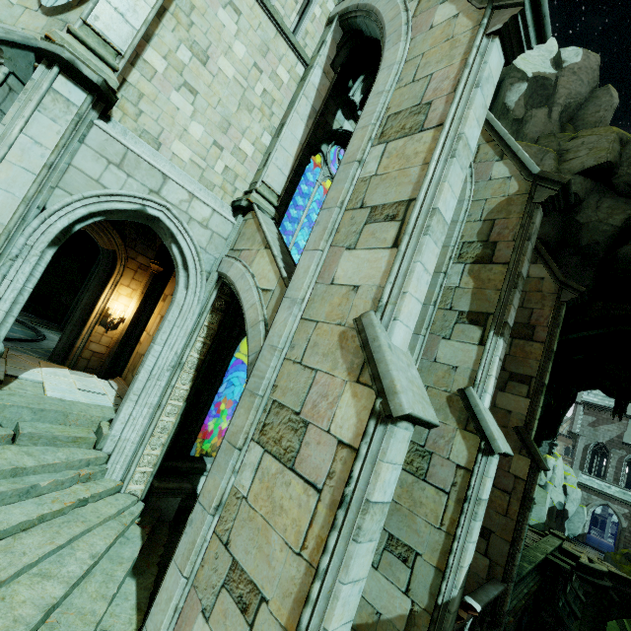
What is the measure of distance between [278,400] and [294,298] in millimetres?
1676

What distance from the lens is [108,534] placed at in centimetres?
570

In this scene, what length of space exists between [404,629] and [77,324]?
1262 cm

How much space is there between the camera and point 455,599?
592cm

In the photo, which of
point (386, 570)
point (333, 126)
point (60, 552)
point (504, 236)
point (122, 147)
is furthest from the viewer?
point (333, 126)

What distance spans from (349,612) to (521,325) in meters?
11.9

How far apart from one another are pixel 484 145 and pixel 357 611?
12366 mm

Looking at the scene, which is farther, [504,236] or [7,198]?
[504,236]

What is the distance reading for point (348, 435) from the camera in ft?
12.2

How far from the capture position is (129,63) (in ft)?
21.2

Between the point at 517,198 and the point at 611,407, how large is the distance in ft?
155

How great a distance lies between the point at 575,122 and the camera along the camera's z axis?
1484 centimetres

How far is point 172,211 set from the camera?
691 centimetres

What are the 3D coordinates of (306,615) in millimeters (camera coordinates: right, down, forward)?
(-94, 3015, 3168)

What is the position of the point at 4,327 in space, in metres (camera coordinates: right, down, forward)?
(-5.50, 0.22, 5.57)

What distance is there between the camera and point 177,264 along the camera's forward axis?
747 cm

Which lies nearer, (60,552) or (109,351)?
(60,552)

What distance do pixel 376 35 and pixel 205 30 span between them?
4355mm

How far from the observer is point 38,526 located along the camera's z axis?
5086mm

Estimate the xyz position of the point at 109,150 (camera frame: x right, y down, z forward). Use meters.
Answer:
(-3.97, -3.19, 6.10)

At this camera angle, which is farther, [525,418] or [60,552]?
[525,418]

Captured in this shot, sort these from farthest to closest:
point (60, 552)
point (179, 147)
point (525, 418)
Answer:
point (525, 418)
point (179, 147)
point (60, 552)

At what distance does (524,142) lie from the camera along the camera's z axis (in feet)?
46.0
